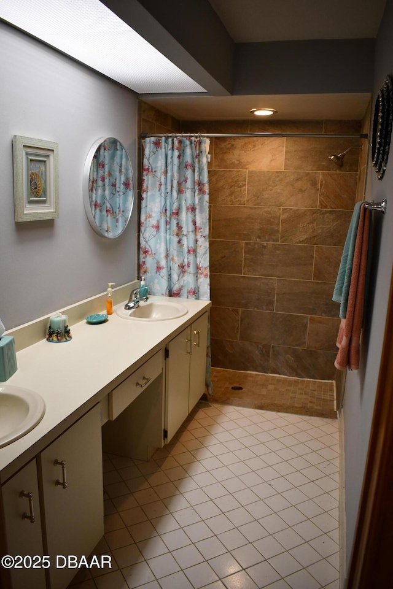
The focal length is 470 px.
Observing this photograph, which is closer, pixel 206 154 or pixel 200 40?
pixel 200 40

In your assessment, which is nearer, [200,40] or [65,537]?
[65,537]

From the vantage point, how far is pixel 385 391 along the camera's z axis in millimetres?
1244

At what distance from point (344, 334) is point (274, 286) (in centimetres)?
185

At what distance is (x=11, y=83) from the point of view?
6.23 ft

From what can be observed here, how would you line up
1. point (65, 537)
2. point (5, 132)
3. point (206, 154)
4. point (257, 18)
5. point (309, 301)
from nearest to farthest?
point (65, 537) → point (5, 132) → point (257, 18) → point (206, 154) → point (309, 301)

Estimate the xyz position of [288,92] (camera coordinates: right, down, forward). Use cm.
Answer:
(53, -117, 271)

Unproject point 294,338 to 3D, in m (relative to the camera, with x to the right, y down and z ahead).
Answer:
(0.81, 0.37, 3.88)

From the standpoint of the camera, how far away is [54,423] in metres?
1.45

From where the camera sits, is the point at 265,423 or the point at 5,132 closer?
the point at 5,132

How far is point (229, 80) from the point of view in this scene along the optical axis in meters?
2.67

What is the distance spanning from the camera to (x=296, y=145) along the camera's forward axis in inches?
141

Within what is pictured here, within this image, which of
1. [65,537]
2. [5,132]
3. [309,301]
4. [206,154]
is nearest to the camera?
[65,537]

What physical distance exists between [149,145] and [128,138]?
16 cm

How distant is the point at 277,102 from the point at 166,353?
1.75m

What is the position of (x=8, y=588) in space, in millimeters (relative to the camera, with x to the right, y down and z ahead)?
(-494, 773, 1227)

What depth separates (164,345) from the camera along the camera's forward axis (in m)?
2.38

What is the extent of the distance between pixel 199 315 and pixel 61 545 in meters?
1.65

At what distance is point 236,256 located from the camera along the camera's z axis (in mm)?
3875

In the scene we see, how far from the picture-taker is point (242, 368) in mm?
4043

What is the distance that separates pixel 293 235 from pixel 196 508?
2239 mm

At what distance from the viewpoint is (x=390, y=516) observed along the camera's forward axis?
1.27m

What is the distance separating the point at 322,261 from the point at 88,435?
101 inches
